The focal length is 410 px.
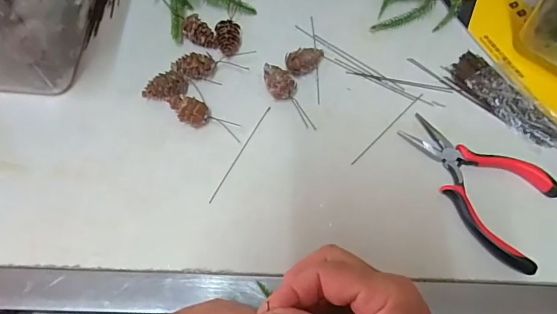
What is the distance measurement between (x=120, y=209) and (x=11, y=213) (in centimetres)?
8.2

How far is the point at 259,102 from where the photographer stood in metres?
0.364

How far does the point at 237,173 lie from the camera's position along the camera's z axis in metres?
0.336

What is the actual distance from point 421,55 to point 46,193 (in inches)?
13.87

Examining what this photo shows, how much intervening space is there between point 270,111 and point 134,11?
0.172 metres

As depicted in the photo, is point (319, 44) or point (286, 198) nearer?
point (286, 198)

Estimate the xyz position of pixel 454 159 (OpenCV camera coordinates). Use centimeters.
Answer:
(14.7, 0.2, 34.1)

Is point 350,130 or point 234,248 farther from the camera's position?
point 350,130

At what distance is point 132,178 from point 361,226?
0.619ft

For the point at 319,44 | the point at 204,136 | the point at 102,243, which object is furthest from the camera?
the point at 319,44

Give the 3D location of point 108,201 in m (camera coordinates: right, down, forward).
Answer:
(-0.136, 0.035, 0.326)

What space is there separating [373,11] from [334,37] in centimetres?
5.1

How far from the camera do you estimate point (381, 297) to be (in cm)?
21.0

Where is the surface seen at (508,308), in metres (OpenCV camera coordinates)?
(0.177, 0.117, 0.314)

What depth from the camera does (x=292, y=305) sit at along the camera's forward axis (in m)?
0.225

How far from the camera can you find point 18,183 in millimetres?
327

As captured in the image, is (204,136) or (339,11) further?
(339,11)

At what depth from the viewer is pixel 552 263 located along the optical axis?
1.042ft

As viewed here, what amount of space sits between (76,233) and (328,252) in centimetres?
19.8

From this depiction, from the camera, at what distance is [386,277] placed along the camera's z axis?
0.218 metres

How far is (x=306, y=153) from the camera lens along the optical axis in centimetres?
34.6

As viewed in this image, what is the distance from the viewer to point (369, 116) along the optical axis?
365 millimetres

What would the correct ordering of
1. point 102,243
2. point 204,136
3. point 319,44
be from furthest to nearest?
point 319,44, point 204,136, point 102,243
